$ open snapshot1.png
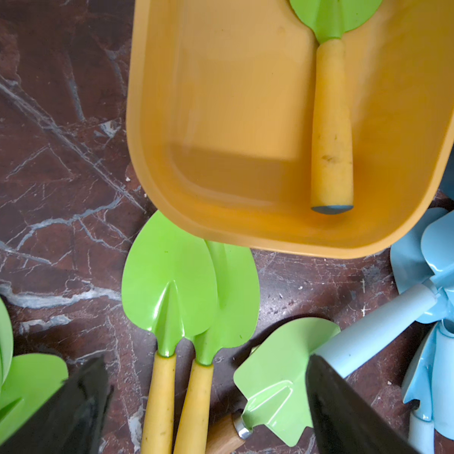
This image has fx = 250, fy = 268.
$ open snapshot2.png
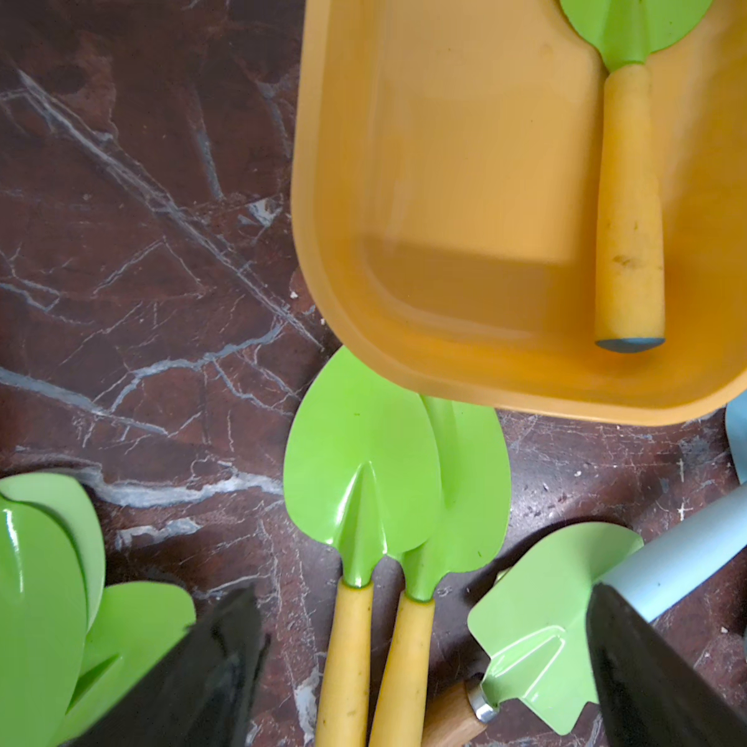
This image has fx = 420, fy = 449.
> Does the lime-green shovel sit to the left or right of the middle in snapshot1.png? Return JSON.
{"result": "right"}
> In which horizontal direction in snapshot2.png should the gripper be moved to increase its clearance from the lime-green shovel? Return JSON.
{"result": "left"}
